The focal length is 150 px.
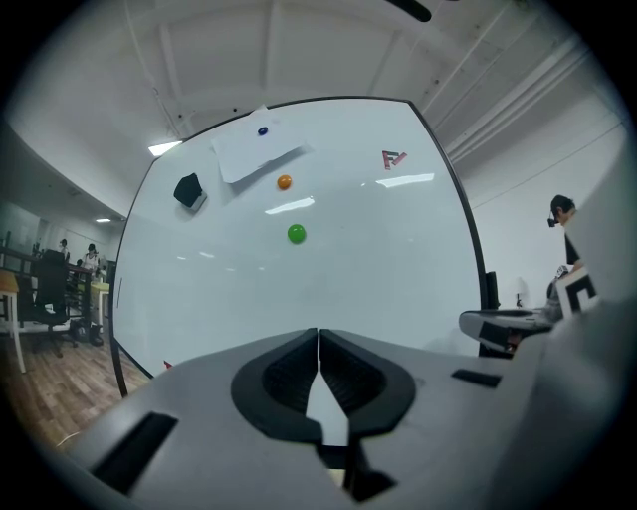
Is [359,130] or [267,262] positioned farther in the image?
[359,130]

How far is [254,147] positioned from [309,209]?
25.3 centimetres

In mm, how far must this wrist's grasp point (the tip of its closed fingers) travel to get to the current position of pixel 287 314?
137

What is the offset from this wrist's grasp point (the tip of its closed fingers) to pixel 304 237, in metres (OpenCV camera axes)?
(-0.033, -0.083, 0.141)

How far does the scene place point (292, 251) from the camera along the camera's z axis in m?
0.251

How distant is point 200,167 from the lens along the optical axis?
0.352 m

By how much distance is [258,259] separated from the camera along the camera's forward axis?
25.6 centimetres

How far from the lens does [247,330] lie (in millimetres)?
229

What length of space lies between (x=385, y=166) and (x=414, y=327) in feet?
0.996

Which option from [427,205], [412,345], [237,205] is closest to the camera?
[412,345]

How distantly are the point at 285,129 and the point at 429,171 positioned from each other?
37.5 cm

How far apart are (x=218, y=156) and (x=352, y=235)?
0.444m

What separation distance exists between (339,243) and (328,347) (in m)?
0.175

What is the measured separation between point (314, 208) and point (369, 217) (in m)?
0.100

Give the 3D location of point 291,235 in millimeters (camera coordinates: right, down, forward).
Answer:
(-46, -33, 248)

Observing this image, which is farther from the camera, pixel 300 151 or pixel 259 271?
pixel 300 151

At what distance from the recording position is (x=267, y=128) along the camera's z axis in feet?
1.122

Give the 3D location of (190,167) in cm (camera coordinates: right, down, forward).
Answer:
(-42.2, -28.9, 36.5)

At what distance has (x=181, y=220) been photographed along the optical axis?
0.311m

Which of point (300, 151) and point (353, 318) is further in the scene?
point (300, 151)

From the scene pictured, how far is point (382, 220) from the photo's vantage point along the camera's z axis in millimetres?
244

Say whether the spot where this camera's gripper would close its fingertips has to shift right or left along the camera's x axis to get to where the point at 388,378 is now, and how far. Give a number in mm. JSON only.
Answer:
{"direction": "right", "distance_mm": 20}

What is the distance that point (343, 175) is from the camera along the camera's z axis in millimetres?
275

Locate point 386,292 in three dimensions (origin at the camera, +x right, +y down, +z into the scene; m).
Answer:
(0.104, 0.057, 0.216)

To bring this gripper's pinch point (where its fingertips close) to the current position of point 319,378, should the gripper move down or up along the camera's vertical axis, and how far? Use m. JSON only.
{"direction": "down", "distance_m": 0.138}

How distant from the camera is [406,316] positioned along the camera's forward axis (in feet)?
0.667

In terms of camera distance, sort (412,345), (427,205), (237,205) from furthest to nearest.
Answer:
(237,205) > (427,205) > (412,345)
